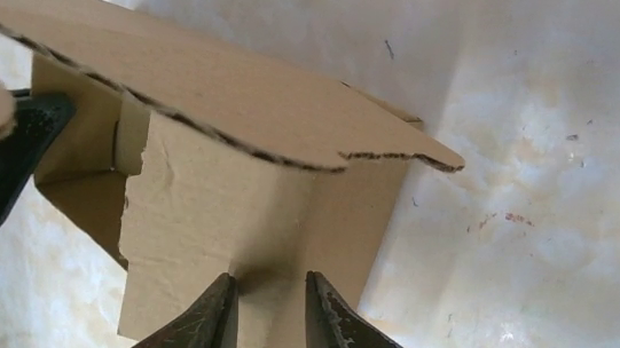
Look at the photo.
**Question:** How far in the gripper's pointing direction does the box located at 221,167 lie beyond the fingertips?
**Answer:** 2.3 centimetres

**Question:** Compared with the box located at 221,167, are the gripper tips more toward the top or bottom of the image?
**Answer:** Bottom

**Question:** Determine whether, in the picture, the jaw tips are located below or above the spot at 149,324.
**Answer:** Above

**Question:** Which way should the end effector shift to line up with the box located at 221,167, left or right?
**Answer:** Left

